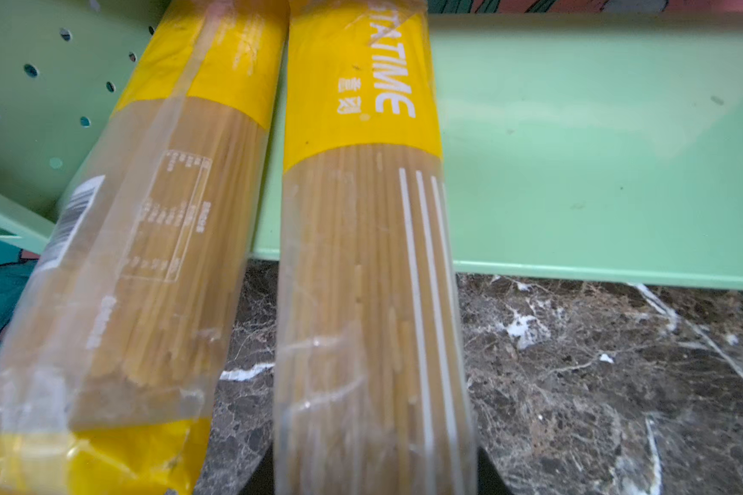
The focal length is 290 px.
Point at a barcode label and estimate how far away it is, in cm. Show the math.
Location: (72, 217)
Edges: (44, 269), (93, 177)
Apparent span = √((93 - 44)² + (269 - 177)²) = 104 px
Actual span ≈ 4.0 cm
Distance from the camera = focal length · actual span / apparent span = 290 · 4.0 / 104 = 11.2 cm
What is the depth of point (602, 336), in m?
0.232
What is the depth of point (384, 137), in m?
0.106
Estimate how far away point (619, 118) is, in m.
0.164
